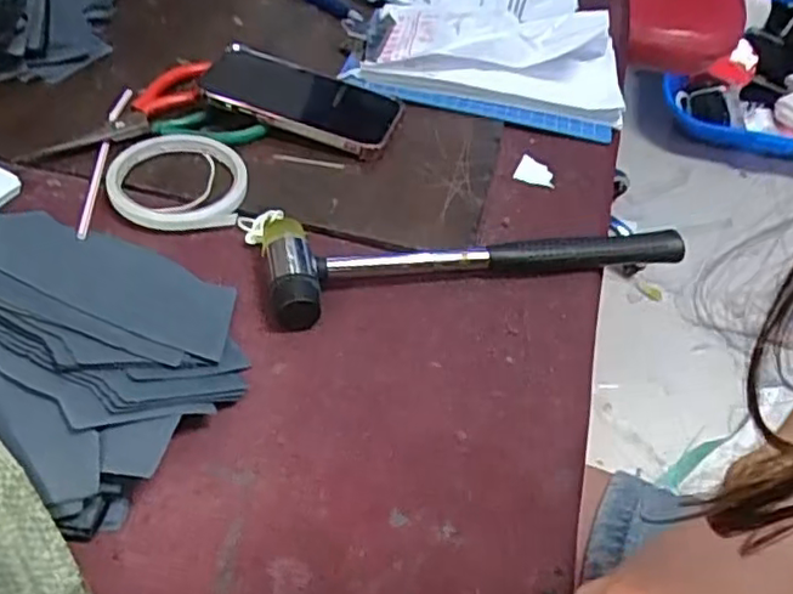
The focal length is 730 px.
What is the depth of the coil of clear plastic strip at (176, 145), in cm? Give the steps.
Opposite edges: (104, 182), (248, 182)
True size ≈ 9.7 cm
Size in the image = 248 - 104 = 144 px
Distance = focal length × true size / size in the image = 730 × 9.7 / 144 = 49.2 cm
